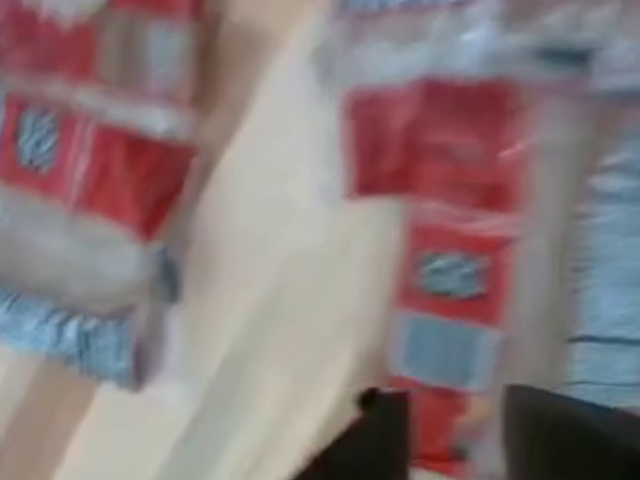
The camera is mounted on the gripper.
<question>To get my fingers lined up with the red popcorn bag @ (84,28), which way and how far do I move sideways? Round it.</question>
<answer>0.16 metres to the left to line up with the red popcorn bag @ (84,28).</answer>
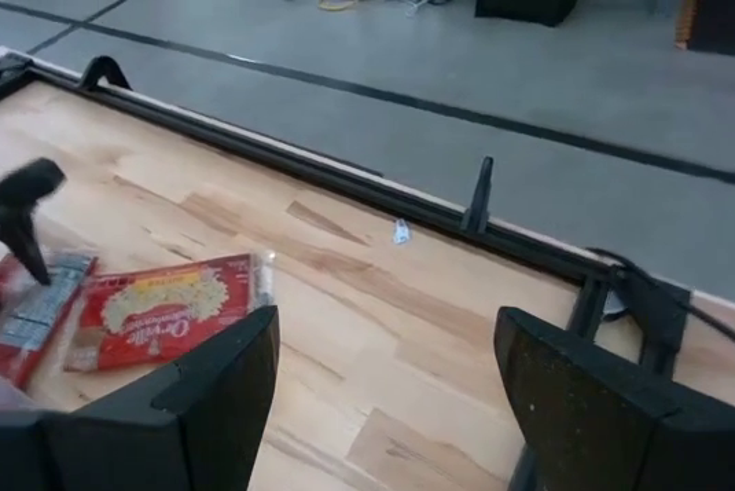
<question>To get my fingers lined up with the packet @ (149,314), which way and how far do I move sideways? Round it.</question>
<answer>0.20 metres to the left to line up with the packet @ (149,314).</answer>
